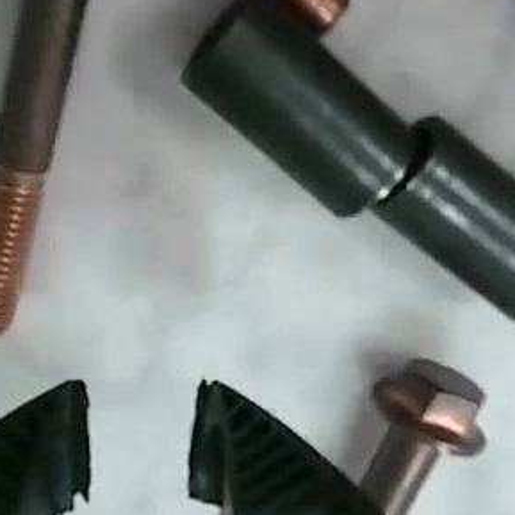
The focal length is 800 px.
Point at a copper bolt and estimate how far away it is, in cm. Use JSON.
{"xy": [428, 401], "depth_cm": 13.8}
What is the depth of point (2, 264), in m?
0.132
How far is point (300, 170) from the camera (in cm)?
12.3
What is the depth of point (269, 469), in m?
0.108
